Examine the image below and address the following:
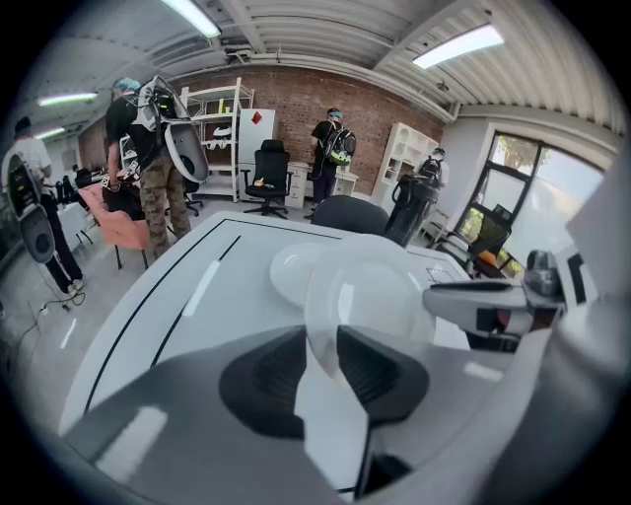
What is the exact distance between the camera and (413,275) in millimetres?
135

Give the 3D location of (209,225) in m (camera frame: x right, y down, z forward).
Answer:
(-0.271, -0.064, 0.315)

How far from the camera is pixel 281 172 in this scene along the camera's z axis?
1.896 metres

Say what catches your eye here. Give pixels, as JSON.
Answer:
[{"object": "held plate", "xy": [370, 296]}]

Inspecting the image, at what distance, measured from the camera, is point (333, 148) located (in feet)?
5.092

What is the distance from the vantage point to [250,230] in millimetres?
333

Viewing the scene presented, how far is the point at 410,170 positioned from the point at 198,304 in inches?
139.62

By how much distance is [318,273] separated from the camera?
116 millimetres

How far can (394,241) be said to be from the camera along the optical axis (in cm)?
33.2

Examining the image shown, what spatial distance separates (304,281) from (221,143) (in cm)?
254.4

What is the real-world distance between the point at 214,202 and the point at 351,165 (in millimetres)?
2568

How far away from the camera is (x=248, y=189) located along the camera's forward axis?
1.573 meters

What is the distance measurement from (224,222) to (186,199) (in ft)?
7.731

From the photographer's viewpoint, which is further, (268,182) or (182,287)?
(268,182)

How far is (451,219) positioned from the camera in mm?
2144

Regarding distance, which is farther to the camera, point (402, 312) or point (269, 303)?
point (269, 303)

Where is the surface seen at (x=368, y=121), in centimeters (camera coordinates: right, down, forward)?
(87.7, -233.6, 209.7)

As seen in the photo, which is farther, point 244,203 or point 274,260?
point 244,203
